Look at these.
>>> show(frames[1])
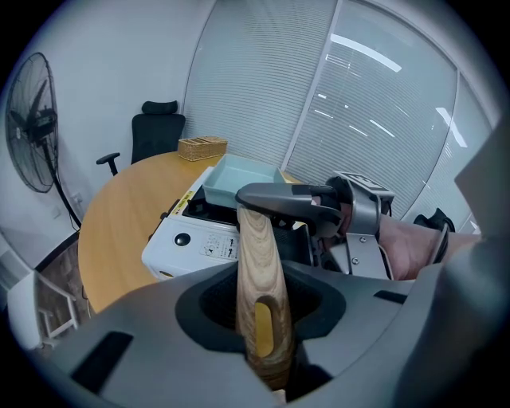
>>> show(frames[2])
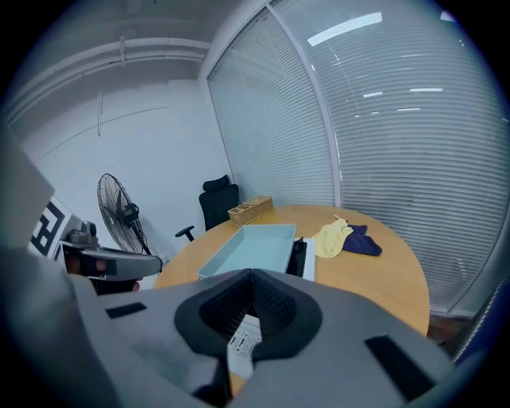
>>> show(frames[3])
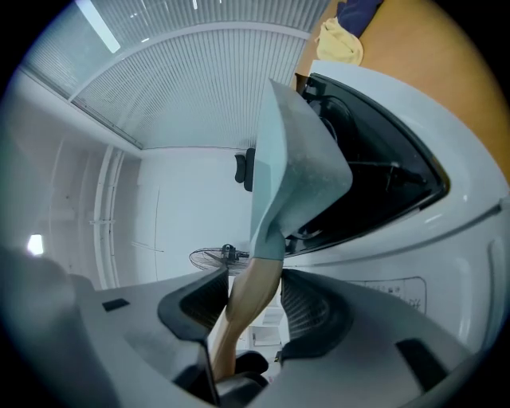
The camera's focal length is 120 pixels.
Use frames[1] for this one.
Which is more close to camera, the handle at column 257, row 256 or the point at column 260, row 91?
The nearer one is the handle at column 257, row 256.
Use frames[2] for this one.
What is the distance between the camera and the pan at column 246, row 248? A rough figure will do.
About 30 centimetres from the camera.
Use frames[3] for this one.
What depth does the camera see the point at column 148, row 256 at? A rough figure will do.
Maybe 127 centimetres.
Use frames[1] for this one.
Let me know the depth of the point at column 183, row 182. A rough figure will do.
39 centimetres from the camera.
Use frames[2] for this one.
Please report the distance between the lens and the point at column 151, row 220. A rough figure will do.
Around 105 centimetres.
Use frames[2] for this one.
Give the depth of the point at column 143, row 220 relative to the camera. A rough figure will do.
I'd say 99 centimetres.
